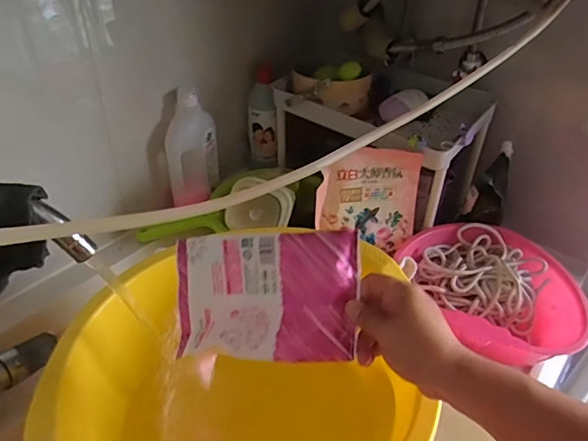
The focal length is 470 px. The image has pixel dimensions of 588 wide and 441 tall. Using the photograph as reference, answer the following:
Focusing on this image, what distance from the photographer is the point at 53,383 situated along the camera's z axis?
0.454 m

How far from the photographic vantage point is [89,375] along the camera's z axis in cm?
50.8

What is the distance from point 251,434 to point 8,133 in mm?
464

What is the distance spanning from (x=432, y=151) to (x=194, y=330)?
427mm

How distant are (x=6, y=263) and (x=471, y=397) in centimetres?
40.2

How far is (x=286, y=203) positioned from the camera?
27.50 inches

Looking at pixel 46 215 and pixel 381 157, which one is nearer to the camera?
pixel 46 215

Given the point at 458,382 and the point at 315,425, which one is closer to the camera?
the point at 458,382

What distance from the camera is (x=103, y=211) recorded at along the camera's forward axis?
733 millimetres

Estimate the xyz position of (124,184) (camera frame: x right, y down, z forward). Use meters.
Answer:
(-0.262, -0.056, 0.751)

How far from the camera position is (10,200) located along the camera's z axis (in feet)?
1.288

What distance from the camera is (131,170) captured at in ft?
2.476

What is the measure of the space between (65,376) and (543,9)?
62.4 centimetres

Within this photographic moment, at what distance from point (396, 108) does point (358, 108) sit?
0.206ft

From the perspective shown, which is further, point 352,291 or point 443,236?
point 443,236

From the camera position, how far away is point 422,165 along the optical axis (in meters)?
0.700

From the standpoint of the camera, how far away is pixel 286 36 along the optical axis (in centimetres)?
96.8

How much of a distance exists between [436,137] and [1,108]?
2.028 ft

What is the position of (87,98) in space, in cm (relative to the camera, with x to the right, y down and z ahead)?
(-27.8, -16.5, 66.2)

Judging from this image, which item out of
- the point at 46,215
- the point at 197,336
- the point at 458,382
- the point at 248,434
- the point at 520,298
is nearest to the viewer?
the point at 458,382

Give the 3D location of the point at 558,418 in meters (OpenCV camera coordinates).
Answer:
(0.179, 0.133, 0.308)

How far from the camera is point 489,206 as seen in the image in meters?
0.785

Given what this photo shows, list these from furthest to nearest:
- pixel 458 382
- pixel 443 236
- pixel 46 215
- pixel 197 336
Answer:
pixel 443 236 → pixel 197 336 → pixel 46 215 → pixel 458 382
